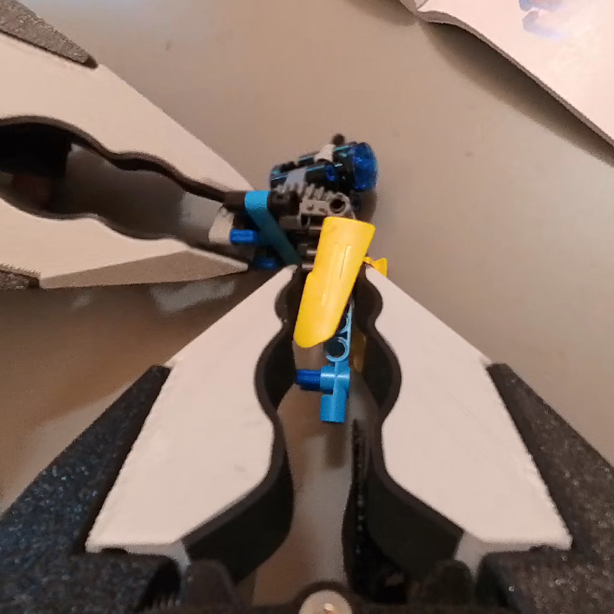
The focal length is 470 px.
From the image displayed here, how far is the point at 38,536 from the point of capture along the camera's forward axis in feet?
0.214

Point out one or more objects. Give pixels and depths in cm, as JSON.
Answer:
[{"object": "blue beam", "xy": [335, 384], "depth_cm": 13.3}, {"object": "yellow curved panel", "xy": [332, 275], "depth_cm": 12.8}]

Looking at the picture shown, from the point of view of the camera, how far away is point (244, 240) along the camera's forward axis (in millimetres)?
155

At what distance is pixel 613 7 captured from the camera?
14.2 centimetres

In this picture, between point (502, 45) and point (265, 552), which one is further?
point (502, 45)

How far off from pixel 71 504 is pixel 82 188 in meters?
0.205

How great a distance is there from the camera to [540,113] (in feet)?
0.509

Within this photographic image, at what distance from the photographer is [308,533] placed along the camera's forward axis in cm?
15.9

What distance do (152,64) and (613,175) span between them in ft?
0.685

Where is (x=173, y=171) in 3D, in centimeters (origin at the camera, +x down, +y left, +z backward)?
(-4.3, 4.2, -15.1)

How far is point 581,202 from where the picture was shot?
0.145m

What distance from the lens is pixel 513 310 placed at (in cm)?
14.6

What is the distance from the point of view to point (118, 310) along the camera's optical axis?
21.4 cm

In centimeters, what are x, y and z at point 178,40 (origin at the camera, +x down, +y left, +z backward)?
(-12.8, 6.1, -23.2)

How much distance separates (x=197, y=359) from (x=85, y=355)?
0.142m

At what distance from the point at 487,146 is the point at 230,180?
8.9cm
